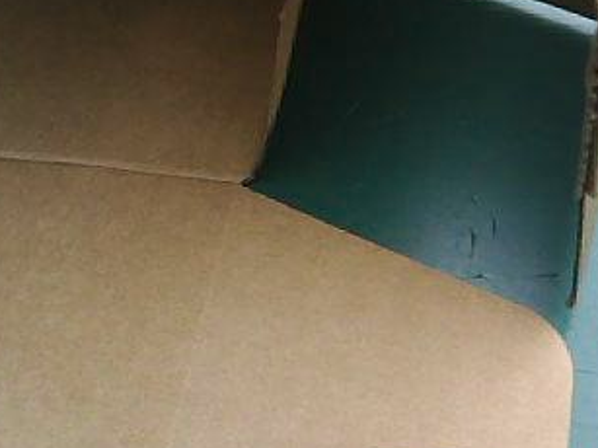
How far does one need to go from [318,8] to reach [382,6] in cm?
2.0

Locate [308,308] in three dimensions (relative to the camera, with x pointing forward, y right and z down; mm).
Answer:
(256, 3, 23)

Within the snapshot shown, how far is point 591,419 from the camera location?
23.3 centimetres

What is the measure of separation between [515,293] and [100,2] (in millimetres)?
160

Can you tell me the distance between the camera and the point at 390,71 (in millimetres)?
293

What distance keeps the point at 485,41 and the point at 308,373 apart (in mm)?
119

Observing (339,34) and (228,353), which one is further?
(339,34)

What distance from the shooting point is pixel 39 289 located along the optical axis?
0.267 metres

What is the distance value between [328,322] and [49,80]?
0.381 feet

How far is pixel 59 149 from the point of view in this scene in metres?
0.288

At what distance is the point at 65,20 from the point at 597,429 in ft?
0.659

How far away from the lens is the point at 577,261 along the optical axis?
25.4 centimetres

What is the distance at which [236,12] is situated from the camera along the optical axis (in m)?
0.308

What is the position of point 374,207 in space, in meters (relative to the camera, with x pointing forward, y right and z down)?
(0.270, 0.021, -0.005)

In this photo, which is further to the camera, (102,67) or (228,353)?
(102,67)

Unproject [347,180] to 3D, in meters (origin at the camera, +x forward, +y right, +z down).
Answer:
(0.275, 0.014, -0.012)

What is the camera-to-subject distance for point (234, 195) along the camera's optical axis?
0.275 metres

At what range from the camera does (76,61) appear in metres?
0.304

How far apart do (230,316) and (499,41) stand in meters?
0.119

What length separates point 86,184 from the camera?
28.1cm

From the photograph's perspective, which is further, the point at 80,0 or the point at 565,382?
the point at 80,0
